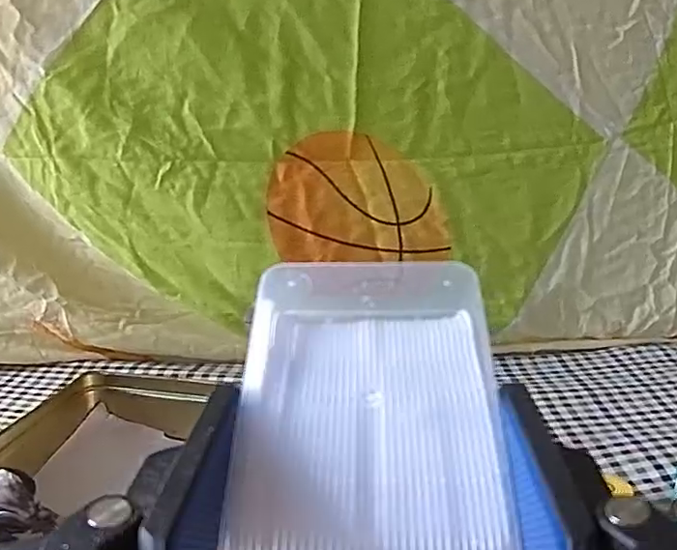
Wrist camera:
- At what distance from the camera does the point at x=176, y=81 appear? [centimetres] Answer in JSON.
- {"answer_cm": 44.3}
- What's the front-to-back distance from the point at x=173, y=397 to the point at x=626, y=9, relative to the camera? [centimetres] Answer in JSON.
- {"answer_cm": 10.8}
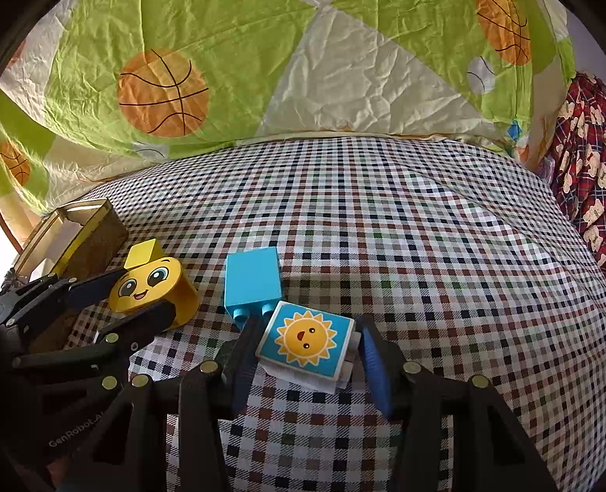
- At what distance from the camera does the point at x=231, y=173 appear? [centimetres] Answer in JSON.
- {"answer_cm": 28.6}
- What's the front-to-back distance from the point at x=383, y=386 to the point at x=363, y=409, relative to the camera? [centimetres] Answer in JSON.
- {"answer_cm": 3.1}
